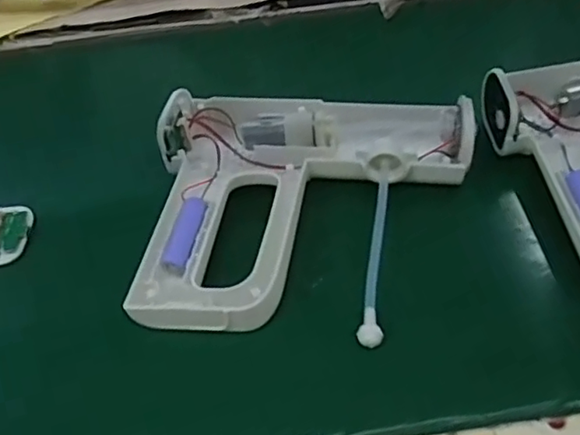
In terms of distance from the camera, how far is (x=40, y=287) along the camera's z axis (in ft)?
2.206

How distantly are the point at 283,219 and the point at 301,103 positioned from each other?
0.108 metres

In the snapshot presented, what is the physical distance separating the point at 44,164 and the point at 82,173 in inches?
1.53

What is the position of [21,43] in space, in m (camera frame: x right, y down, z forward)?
(-0.253, -0.164, 0.570)

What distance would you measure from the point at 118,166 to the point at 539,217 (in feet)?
1.423

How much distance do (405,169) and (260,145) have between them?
102mm

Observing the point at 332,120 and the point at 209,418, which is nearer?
the point at 332,120

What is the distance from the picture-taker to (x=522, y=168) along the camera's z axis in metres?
0.439

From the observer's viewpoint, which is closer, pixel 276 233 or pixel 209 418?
pixel 276 233

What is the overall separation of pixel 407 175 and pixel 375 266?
7.4cm

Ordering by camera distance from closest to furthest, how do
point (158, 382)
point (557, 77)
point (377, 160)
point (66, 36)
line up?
point (377, 160) → point (557, 77) → point (66, 36) → point (158, 382)

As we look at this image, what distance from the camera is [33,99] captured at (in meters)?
0.631

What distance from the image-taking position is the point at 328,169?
0.415m

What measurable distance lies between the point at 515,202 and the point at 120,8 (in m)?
0.412

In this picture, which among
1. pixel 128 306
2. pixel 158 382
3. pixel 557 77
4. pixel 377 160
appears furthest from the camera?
pixel 158 382

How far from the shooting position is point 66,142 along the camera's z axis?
25.49 inches

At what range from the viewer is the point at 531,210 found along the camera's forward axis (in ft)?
1.475

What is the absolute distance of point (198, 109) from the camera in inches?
17.79

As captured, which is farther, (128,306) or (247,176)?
(247,176)

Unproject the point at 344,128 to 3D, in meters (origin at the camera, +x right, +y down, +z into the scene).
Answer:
(0.040, -0.065, 0.436)

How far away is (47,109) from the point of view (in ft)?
2.086

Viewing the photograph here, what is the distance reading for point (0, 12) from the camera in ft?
2.020

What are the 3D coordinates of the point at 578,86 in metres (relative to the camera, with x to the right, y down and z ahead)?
(0.212, -0.096, 0.434)
